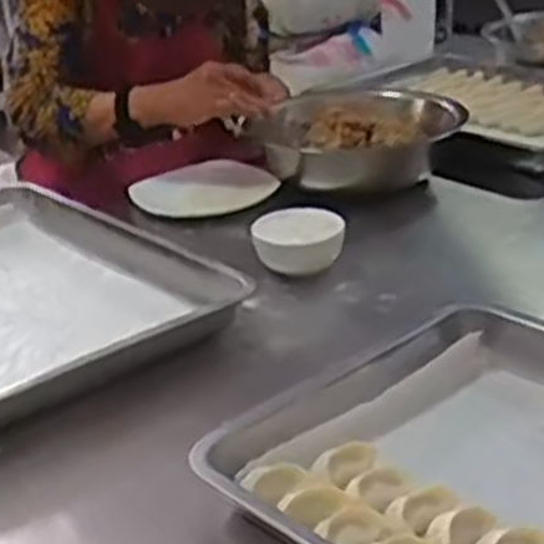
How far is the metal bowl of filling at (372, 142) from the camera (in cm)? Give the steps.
Endpoints: (249, 132), (464, 124)
Real size ≈ 28.6 cm
Size in the image = √((464 - 249)² + (132 - 124)²) = 215 px
Focal length ≈ 970 px
Distance from the camera = focal length · real size / size in the image = 970 · 28.6 / 215 = 129.0 cm
